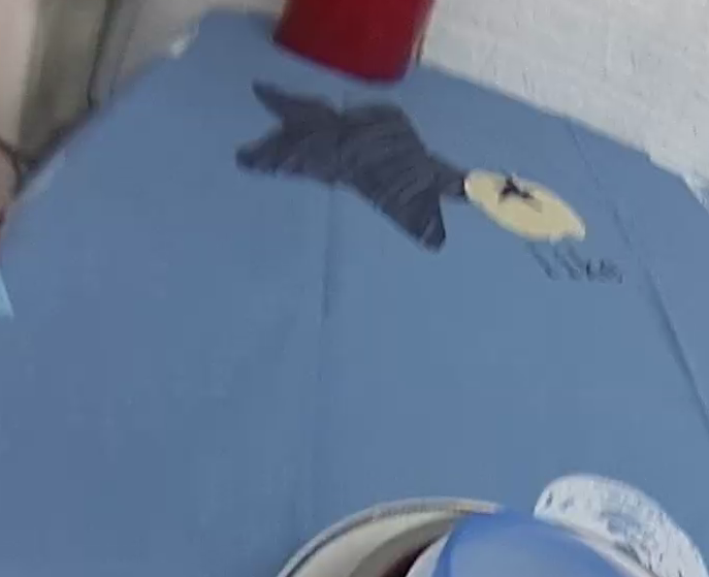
### what is the distance from camera to the spot at x=565, y=8 minus the distance to the spot at x=294, y=143
I need it in cm. Roughly is fine. Spell it out.
twenty-three centimetres

### Guess how far the spot at x=118, y=19 is from the lens. I need it in cm. Roughly is fine. Spell it out.
eighty-one centimetres

### is the spot at x=55, y=531 further away than 20 centimetres from cam
yes

### In terms of distance to the camera, which is greater: the spot at x=703, y=92 or the spot at x=194, y=191?
the spot at x=703, y=92

